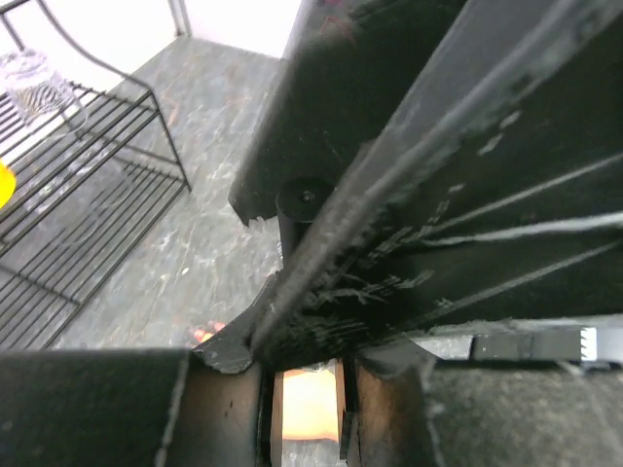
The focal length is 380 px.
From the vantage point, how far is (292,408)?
360mm

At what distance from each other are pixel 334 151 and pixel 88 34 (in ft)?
2.553

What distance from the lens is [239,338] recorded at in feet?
0.281

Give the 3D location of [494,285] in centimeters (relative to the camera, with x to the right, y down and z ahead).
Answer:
(2.8, 0.8, 6.1)

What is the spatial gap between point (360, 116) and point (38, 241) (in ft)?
1.823

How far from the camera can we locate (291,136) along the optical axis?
8.9 cm

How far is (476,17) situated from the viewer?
4.2cm

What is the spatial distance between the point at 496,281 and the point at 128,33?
0.885 metres

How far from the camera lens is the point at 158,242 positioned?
1.657 ft

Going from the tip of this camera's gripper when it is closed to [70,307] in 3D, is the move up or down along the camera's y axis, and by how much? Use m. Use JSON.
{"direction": "down", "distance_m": 0.068}

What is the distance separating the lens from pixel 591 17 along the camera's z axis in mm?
34

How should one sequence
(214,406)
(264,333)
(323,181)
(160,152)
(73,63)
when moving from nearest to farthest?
(214,406) < (264,333) < (323,181) < (160,152) < (73,63)

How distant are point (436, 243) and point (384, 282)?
0.011 m

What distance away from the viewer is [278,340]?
0.243ft

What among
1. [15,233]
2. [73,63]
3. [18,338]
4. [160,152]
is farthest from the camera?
[73,63]

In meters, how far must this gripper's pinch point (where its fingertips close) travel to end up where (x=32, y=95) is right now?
0.404

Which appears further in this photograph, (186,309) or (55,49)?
(55,49)

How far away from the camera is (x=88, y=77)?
2.263 feet

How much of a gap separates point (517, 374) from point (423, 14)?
0.070 meters

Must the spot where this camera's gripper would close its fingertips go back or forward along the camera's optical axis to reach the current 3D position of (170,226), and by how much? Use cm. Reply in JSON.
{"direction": "forward", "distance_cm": 37.3}

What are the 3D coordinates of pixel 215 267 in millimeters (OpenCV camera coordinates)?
(-129, 41, 485)

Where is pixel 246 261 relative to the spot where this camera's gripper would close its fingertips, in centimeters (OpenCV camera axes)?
(-8.9, 1.5, 34.2)

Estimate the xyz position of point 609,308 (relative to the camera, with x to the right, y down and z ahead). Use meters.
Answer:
(0.049, 0.012, 0.063)

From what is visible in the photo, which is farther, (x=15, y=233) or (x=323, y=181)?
(x=15, y=233)

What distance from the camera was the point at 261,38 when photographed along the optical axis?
0.810 meters

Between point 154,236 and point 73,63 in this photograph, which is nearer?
point 154,236
